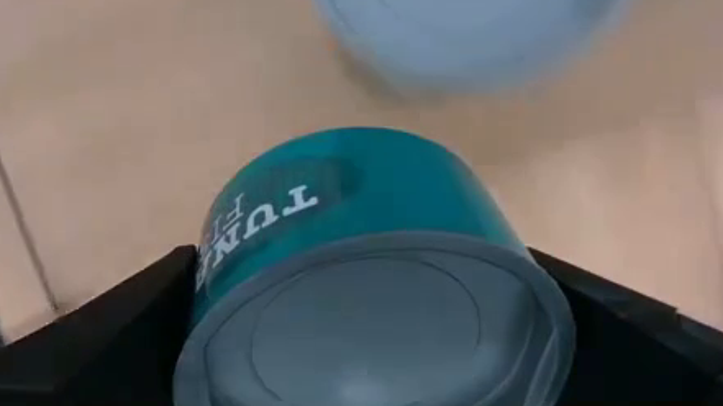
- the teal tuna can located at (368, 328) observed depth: 8.8 centimeters.
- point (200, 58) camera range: 18.1 centimeters.
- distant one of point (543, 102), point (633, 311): Point (543, 102).
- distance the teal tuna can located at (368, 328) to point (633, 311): 3.9 centimeters.
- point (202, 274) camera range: 8.2 centimeters.
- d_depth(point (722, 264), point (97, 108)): 5.3 centimeters.
